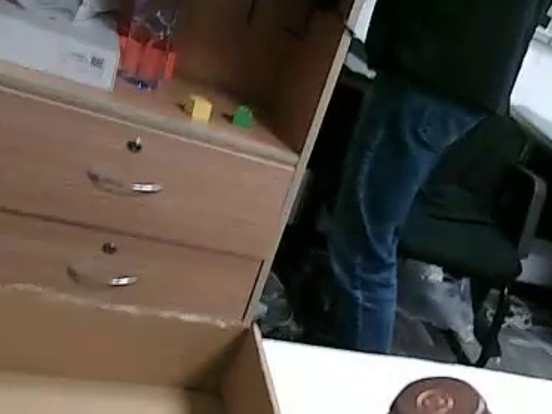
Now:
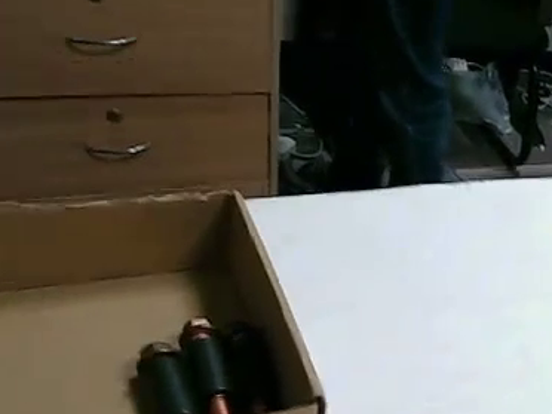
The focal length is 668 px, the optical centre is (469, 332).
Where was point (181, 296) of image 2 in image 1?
[170, 411]
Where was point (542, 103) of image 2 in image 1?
[504, 322]
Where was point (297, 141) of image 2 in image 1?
[269, 308]
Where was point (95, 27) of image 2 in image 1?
[123, 171]
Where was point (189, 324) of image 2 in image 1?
out of view
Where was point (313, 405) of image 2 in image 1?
out of view
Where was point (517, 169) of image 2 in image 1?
hidden
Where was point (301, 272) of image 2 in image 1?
[288, 412]
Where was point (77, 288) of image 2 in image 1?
[72, 383]
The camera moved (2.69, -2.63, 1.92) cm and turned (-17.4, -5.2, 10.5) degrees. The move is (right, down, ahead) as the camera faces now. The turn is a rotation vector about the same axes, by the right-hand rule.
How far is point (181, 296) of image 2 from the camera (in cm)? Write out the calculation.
In image 1: (170, 411)
Lens distortion: small
Corrected for the turn = (170, 411) rotated by (17.4, 5.2, -10.5) degrees = (241, 255)
Parallax in x = 241 - 181 = 60 px
Pixels from centre = 241 - 469 = -228 px
Depth = (focal length * move right - pixels from centre * move ahead) / parallax = (668 * 2.69 - (-228) * 1.92) / 60 = (1796.92 - (-437.76)) / 60 = 2234.68 / 60 = 37.2 cm
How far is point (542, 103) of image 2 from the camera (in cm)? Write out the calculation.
In image 1: (504, 322)
Lens distortion: small
Corrected for the turn = (504, 322) rotated by (17.4, 5.2, -10.5) degrees = (547, 99)
Parallax in x = 547 - 542 = 5 px, too small to triangulate
Estimated depth: about 274.2 cm
